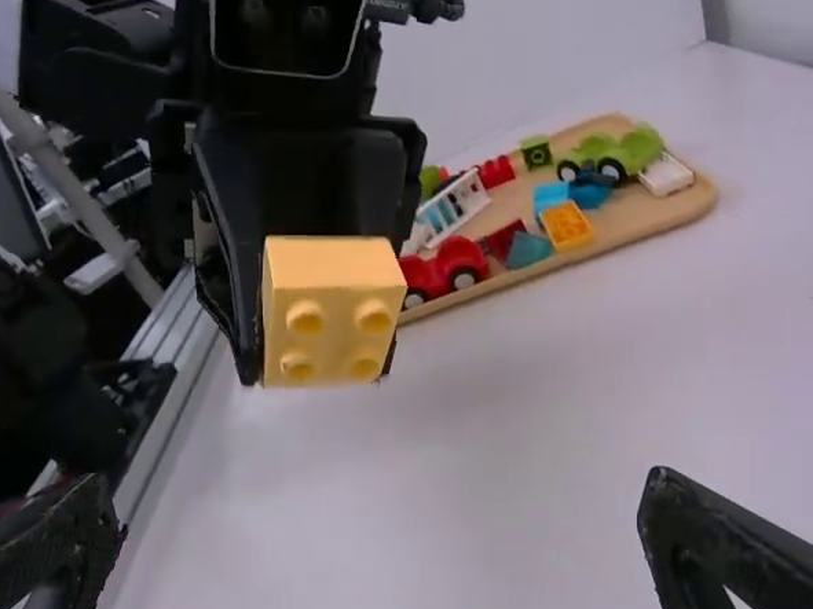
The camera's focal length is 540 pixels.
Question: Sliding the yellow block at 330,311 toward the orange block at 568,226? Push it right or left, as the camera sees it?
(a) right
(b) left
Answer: a

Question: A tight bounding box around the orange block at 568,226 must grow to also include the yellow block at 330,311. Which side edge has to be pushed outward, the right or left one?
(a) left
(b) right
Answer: a

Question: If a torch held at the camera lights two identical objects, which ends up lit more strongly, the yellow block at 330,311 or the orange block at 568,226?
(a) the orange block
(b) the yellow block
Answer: b

